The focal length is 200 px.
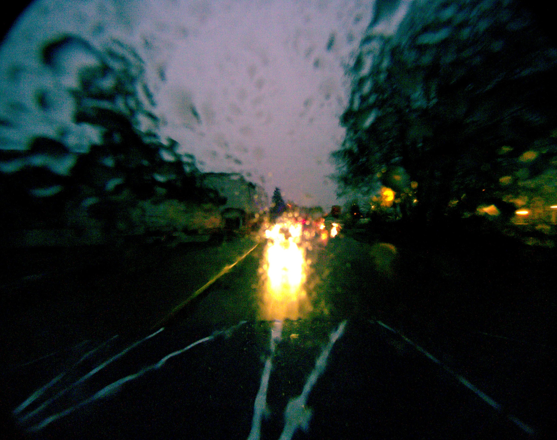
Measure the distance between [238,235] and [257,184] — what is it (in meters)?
28.8

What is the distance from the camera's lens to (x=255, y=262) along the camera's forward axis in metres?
8.21

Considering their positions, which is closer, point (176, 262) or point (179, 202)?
point (176, 262)

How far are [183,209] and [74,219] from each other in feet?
24.0

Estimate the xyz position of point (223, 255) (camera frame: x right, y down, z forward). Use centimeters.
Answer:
(-272, 162, 952)

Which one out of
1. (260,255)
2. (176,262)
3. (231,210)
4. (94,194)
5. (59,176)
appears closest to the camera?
(176,262)

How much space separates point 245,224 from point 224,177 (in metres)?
9.06

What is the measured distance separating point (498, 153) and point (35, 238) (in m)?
21.0

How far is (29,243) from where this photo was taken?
10.8 metres

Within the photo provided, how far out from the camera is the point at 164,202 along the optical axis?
587 inches

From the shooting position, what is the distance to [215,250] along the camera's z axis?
10.9 m

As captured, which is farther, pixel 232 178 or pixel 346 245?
pixel 232 178

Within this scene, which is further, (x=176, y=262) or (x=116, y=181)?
(x=116, y=181)

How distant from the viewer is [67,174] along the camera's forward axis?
1379 centimetres

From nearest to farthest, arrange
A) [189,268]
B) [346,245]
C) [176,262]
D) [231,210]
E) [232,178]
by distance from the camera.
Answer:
[189,268] → [176,262] → [346,245] → [231,210] → [232,178]

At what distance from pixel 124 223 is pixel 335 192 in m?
18.3

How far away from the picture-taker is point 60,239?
11015 millimetres

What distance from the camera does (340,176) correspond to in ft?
46.2

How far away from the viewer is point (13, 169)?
16.4m

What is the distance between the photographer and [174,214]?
15030mm

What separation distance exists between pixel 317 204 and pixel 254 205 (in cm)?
1379

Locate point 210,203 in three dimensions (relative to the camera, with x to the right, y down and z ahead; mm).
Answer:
(-6874, -1900, 19439)

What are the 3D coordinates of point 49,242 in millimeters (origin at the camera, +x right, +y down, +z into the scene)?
(-12874, 1146, 10941)
